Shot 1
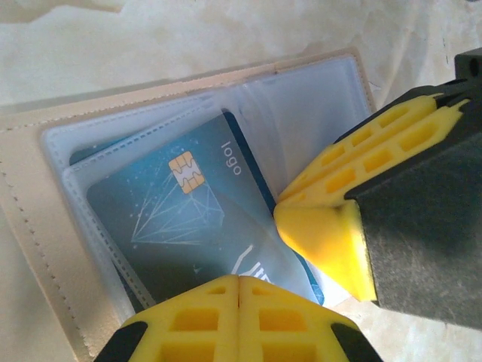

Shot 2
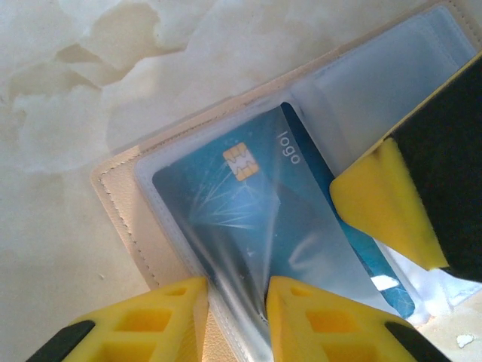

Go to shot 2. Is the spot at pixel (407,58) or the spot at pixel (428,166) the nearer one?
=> The spot at pixel (428,166).
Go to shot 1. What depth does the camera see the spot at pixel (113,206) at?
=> 3.3 inches.
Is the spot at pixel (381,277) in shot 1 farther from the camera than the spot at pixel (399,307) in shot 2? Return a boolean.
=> False
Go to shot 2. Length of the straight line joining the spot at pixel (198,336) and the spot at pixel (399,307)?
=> 2.8 inches.
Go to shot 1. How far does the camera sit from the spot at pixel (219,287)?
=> 3.2 inches.
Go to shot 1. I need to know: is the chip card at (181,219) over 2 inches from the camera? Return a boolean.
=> True
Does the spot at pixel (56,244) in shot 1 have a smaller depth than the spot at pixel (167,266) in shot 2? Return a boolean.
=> True
